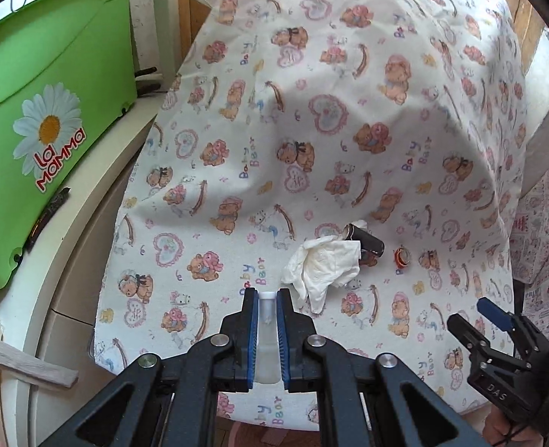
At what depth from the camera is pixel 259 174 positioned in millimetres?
208

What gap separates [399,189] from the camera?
0.674 feet

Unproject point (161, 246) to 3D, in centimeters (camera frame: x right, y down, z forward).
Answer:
(-11.2, 2.2, 21.2)

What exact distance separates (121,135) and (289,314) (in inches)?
13.57

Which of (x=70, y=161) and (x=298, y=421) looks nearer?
(x=298, y=421)

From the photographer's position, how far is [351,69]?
161 millimetres

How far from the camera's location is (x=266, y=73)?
0.605ft

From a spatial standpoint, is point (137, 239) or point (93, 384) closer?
point (137, 239)

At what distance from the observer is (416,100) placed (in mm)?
148

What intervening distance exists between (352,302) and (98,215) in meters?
0.324

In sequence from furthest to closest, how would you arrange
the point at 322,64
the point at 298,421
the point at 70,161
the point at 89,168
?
the point at 89,168, the point at 70,161, the point at 322,64, the point at 298,421

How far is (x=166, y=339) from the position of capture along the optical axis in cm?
16.9

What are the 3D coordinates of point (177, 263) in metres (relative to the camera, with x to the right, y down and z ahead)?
(-0.093, 0.038, 0.208)

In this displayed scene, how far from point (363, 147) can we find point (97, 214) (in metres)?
0.321

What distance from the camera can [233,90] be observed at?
0.217 m

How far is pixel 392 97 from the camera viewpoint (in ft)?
0.512

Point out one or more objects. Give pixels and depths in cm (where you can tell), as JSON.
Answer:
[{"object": "dark little cylinder", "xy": [366, 239], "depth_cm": 20.6}, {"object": "bright green plastic bin", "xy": [37, 132]}, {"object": "small white plastic tube", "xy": [267, 342], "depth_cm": 11.3}, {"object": "teddy-bear cloth", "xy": [342, 151], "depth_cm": 19.2}, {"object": "crumpled white tissue", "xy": [322, 263], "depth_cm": 20.4}]

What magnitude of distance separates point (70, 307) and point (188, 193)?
226 millimetres
